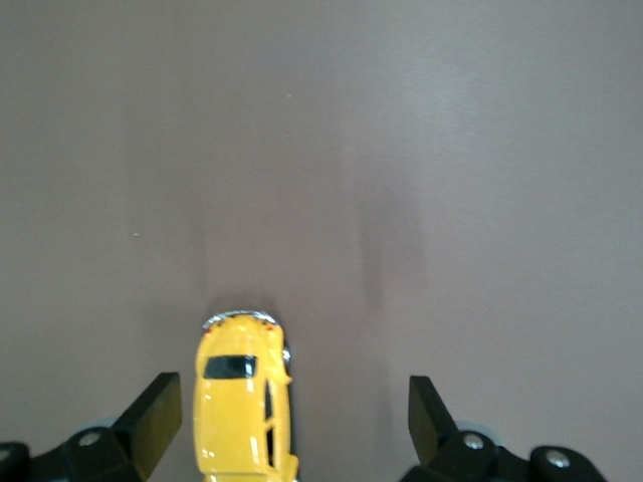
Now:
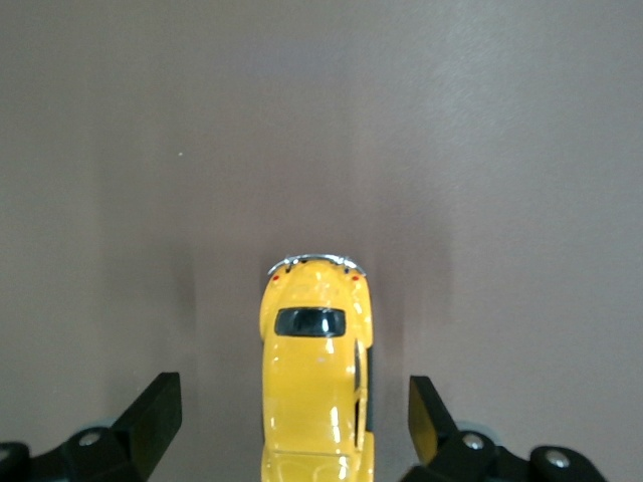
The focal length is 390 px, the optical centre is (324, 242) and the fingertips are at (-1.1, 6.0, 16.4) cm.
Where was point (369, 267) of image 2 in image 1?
[288, 318]
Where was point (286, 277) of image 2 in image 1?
[217, 331]
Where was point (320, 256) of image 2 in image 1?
[247, 312]
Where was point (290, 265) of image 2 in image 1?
[221, 321]
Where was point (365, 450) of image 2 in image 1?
[284, 469]
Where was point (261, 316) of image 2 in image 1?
[197, 362]
